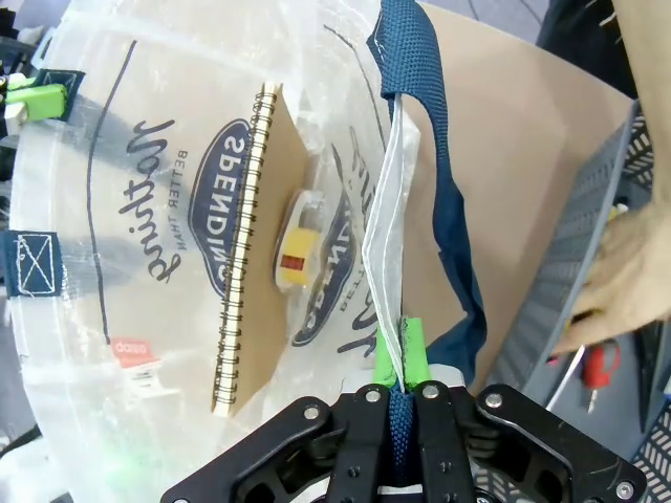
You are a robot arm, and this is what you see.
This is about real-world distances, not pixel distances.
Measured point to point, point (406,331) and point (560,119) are 0.322m apart.
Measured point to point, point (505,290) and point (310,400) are 0.282m apart.
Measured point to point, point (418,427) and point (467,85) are 0.333m apart.
